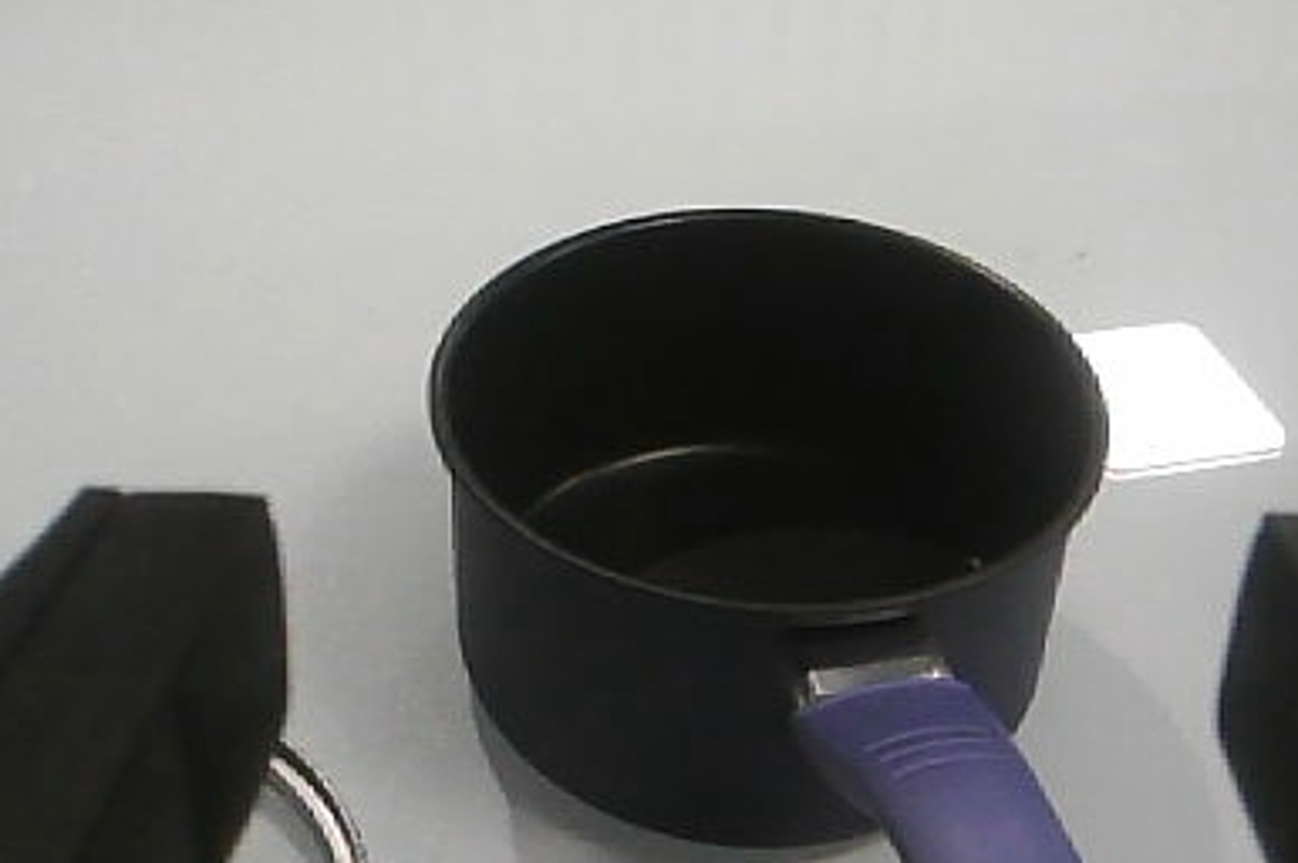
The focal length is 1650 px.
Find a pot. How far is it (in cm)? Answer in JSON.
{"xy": [780, 456], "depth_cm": 51.4}
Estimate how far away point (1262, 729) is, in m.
0.10
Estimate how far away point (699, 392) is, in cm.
50.9
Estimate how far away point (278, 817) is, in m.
0.40
